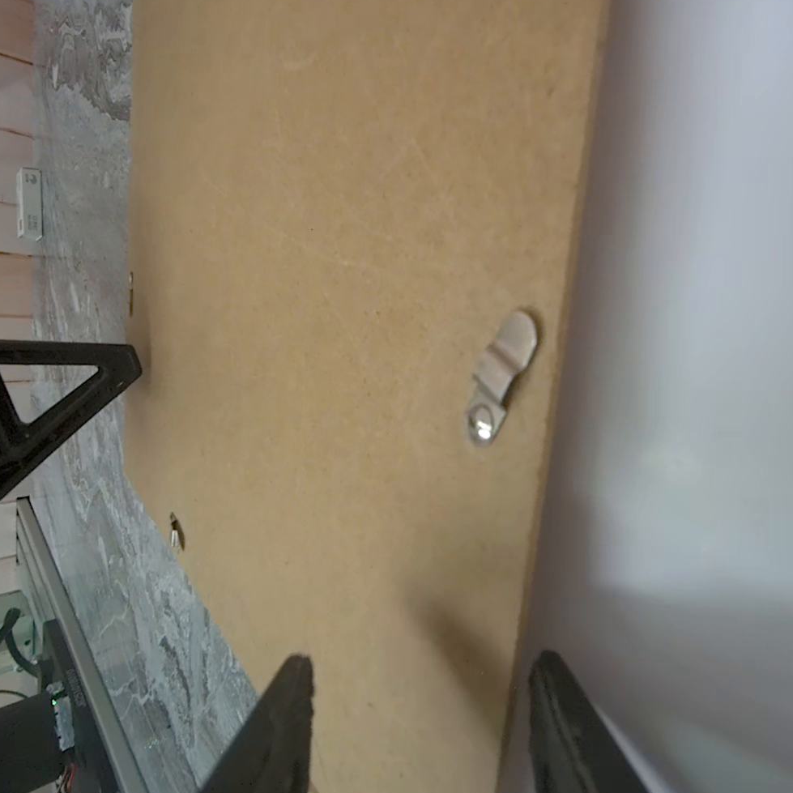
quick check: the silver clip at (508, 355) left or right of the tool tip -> right
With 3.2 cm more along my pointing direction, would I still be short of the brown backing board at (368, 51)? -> yes
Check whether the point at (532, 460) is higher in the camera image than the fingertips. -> yes
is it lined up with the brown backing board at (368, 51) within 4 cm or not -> no
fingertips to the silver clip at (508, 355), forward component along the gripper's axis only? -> 0.020 m
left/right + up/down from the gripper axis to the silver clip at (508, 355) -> right 0.016 m, up 0.050 m
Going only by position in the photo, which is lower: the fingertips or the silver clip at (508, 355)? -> the fingertips
